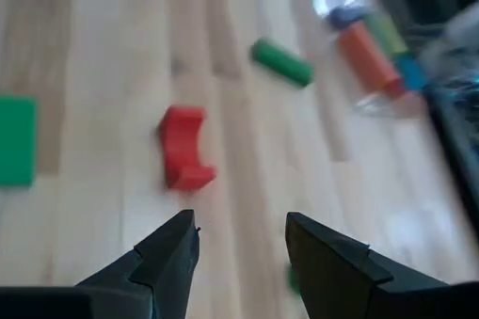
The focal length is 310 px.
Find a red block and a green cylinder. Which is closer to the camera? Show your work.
Red block: at (188, 175), depth ≈ 22.2 cm
Green cylinder: at (268, 53), depth ≈ 33.5 cm
Depths: 22.2 < 33.5
Answer: red block
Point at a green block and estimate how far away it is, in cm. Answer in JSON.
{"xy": [8, 121], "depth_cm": 19.9}
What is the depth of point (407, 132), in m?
0.42
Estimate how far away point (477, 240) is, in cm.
39.5
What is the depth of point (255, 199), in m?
0.27
